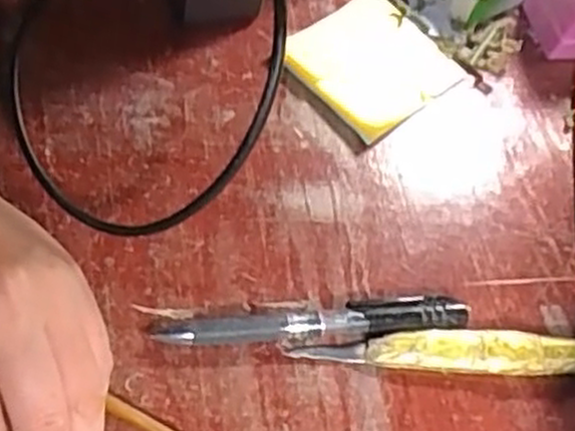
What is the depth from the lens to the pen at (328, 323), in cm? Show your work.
Opposite edges: (148, 335), (469, 311)
Physical size across the view ≈ 14.2 cm
Size in pixels = √((469 - 148)² + (335 - 311)²) = 322 px
Focal length ≈ 780 px
Depth = focal length · physical size / size in pixels = 780 · 14.2 / 322 = 34.4 cm
